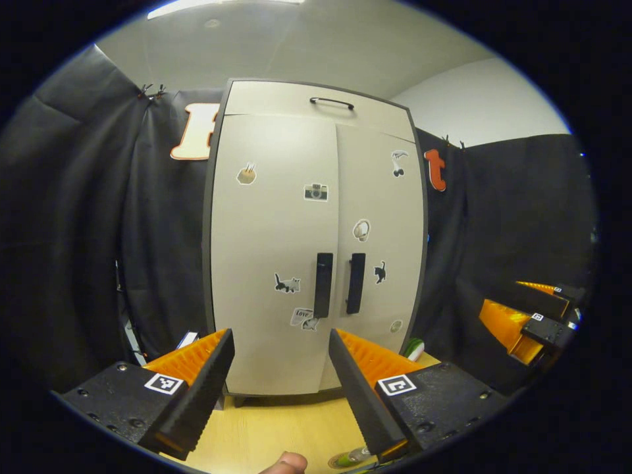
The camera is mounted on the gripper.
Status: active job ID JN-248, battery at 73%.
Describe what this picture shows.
A fisheye view shows a pale two-door cabinet decorated with stickers, standing in front of dark curtains, with black and orange gripper fingers in the foreground.
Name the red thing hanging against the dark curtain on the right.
It is a decorative letter t.
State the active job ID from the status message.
The active job ID is JN-248.
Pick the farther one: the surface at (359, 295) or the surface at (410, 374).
surface at (359, 295)
